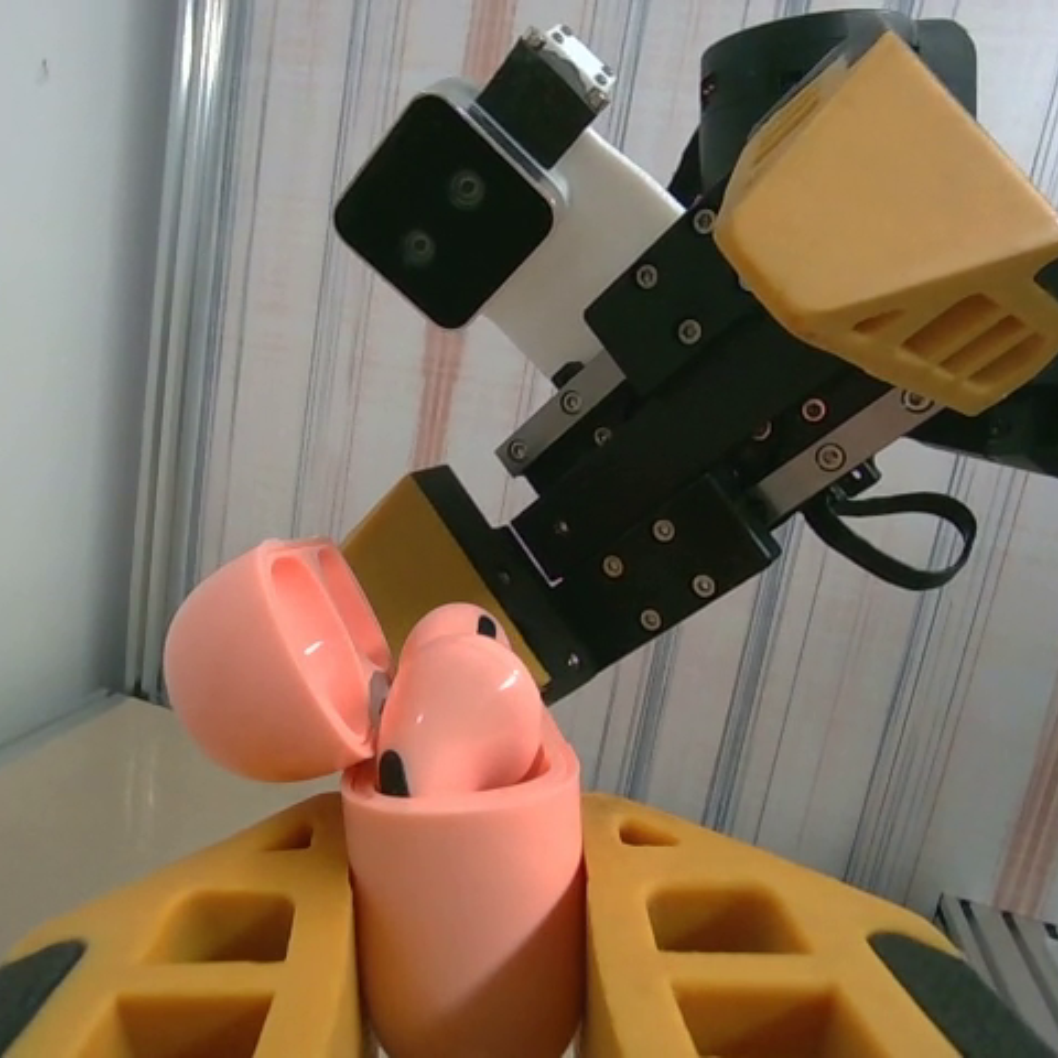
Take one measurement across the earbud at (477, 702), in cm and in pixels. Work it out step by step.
True size ≈ 1.4 cm
Edge pixels: (386, 702), (541, 702)
Apparent size = 541 - 386 = 155 px
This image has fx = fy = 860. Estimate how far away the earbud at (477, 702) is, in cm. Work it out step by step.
Distance from the camera = focal length · true size / apparent size = 860 · 1.4 / 155 = 7.8 cm
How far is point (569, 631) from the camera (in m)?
0.209
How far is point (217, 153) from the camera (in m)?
0.758
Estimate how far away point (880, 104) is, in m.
0.098
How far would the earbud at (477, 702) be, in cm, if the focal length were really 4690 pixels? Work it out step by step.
Distance from the camera = focal length · true size / apparent size = 4690 · 1.4 / 155 = 42.4 cm
